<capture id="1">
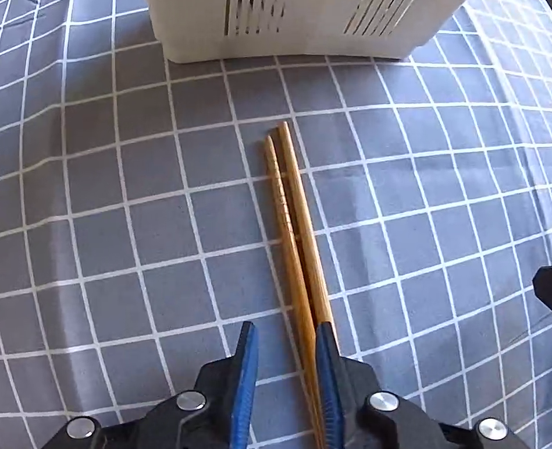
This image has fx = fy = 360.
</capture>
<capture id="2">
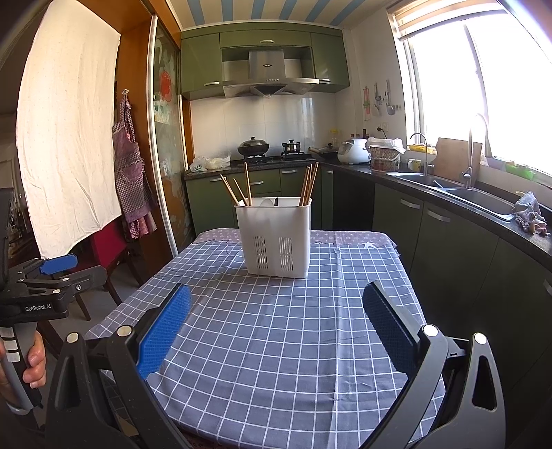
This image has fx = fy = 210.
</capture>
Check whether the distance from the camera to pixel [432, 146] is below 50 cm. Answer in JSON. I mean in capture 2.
{"value": false}
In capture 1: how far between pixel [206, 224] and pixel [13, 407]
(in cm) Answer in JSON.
{"value_cm": 12.6}
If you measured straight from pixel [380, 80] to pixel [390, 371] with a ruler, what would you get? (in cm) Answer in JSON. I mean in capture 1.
{"value_cm": 14.2}
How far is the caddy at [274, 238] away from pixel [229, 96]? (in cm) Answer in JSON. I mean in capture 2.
{"value_cm": 217.6}
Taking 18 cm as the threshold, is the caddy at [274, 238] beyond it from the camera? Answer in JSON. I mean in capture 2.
{"value": true}
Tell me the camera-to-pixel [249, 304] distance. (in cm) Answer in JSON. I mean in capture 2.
{"value_cm": 37.2}
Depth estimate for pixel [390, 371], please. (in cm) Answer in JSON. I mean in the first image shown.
{"value_cm": 14.3}
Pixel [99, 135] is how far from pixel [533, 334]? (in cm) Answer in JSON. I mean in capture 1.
{"value_cm": 24.8}
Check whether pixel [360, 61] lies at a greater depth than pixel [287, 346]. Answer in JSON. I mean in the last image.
{"value": true}
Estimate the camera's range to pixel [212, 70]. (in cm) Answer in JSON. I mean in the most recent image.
{"value_cm": 158.5}
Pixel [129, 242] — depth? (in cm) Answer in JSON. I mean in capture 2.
{"value_cm": 142.1}
